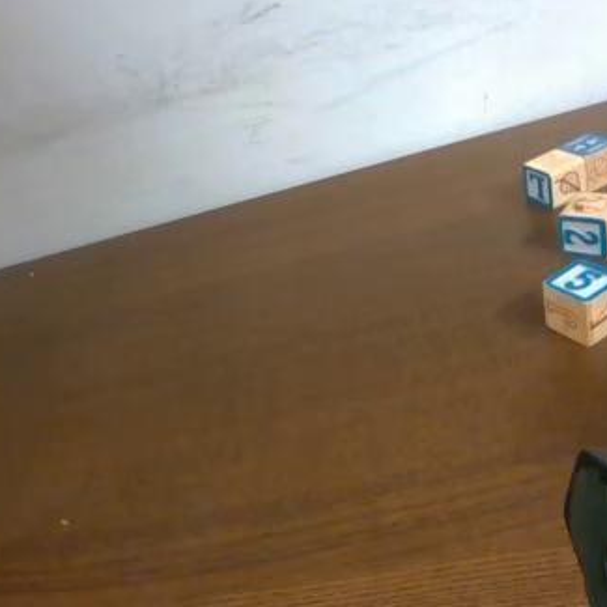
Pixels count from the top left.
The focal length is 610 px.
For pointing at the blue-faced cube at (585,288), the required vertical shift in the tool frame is down.
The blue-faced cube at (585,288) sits 28 cm from the gripper's fingertips.
